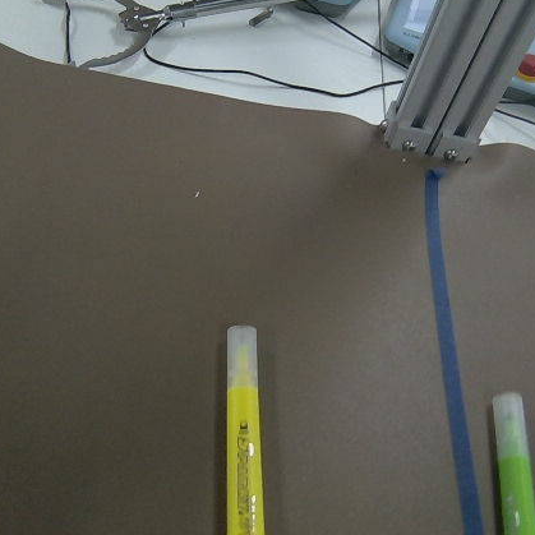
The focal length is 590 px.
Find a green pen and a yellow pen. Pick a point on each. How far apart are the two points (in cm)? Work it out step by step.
Green pen: pixel (522, 508), depth ≈ 28.0 cm
Yellow pen: pixel (244, 467), depth ≈ 27.5 cm
Offset in the image plane ≈ 13.3 cm
Depth offset = 28.0 − 27.5 = 0.5 cm
Straight-line distance = √(offset in the image plane² + depth offset²) = √(13.3² + 0.5²) = 13.3 cm
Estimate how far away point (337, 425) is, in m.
0.301
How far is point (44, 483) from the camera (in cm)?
25.9
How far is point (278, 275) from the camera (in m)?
0.356
